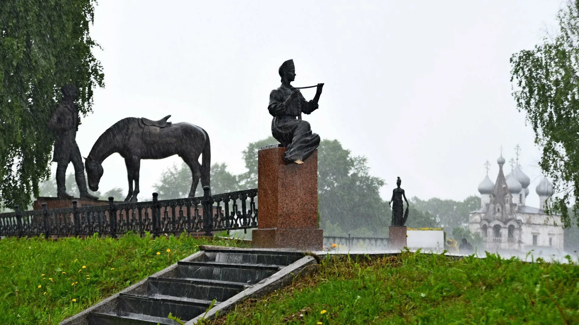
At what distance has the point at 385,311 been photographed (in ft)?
18.1

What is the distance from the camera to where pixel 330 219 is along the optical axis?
187 feet

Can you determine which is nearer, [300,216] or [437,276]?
[437,276]

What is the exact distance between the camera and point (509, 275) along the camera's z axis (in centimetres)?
557

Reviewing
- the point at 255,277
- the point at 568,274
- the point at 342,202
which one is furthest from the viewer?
the point at 342,202

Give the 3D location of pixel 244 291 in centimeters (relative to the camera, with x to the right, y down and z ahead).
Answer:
(-48, 140, 657)

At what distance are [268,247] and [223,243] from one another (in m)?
1.49

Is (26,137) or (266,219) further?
(26,137)

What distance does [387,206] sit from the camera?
2416 inches

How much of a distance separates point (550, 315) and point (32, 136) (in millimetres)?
19507

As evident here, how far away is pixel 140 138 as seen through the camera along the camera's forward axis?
18.0 metres

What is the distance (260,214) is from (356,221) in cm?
4890

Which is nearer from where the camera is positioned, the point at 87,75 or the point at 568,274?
the point at 568,274

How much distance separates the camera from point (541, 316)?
4.48 meters

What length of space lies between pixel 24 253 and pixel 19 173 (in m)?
11.9

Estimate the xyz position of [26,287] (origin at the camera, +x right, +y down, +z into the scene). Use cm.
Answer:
(-383, 182, 882)

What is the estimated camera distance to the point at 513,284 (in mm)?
5316

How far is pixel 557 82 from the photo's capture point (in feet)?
74.5

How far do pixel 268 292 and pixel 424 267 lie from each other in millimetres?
1716

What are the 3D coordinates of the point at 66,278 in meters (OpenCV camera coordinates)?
(-3.29, 1.71, 8.96)

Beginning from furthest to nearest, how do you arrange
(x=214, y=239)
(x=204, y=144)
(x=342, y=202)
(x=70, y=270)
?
1. (x=342, y=202)
2. (x=204, y=144)
3. (x=214, y=239)
4. (x=70, y=270)

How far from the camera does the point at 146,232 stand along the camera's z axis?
13070 mm

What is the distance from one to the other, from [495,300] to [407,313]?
741 millimetres
